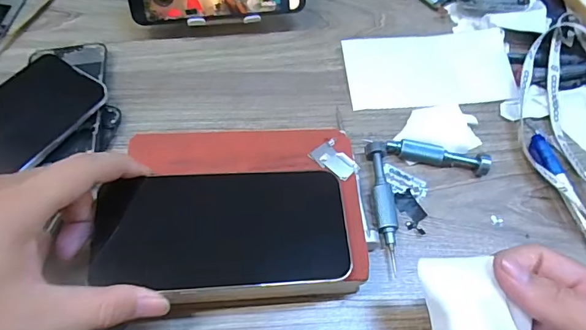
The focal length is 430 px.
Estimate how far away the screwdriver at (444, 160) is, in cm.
35.6
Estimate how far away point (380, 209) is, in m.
0.330
